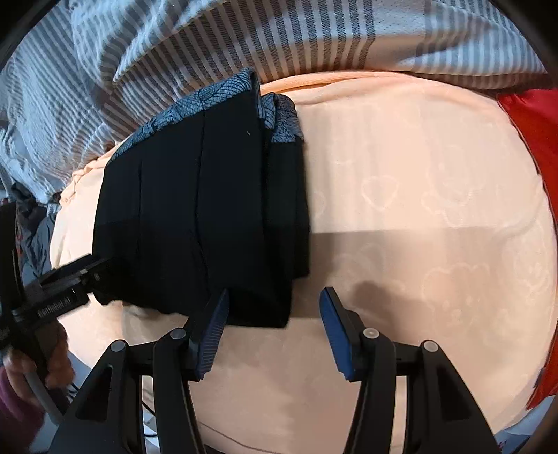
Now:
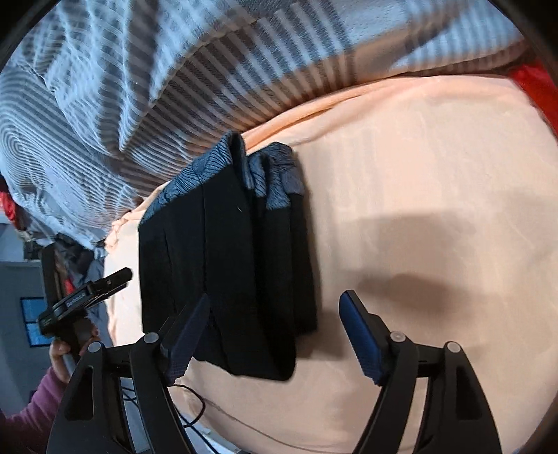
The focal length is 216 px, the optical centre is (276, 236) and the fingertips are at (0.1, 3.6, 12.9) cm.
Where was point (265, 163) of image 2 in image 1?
[276, 103]
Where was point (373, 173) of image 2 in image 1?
[369, 140]
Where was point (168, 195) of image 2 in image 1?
[157, 122]
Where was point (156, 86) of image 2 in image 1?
[190, 13]
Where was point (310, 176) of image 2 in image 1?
[308, 133]
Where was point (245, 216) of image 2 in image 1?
[255, 142]
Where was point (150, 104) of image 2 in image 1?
[174, 30]
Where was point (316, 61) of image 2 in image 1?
[341, 37]
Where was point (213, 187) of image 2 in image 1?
[220, 110]
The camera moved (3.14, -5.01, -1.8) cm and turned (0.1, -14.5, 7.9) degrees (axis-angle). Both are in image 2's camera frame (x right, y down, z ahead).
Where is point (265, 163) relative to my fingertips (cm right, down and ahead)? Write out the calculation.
Same point in image 1: (276, 103)
Lens distortion: too large to triangulate
Depth ≈ 17.0 cm
Right of the camera ≈ -0.9 cm
Down from the camera ≈ -6.0 cm
From the fingertips = (right, down, depth) − fingertips = (-0.9, -6.0, 17.0) − (0.1, 3.6, 12.9) = (-1.0, -9.6, 4.1) cm
If I closed now, would that point be between the fingertips? no
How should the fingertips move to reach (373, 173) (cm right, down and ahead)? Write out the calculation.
Same point in image 1: (369, 140)
Lens distortion: too large to triangulate
Depth ≈ 16.1 cm
Right of the camera ≈ 8.1 cm
Down from the camera ≈ -5.3 cm
From the fingertips = (right, down, depth) − fingertips = (8.1, -5.3, 16.1) − (0.1, 3.6, 12.9) = (8.0, -8.9, 3.2) cm
If I closed now, would that point be between the fingertips? no
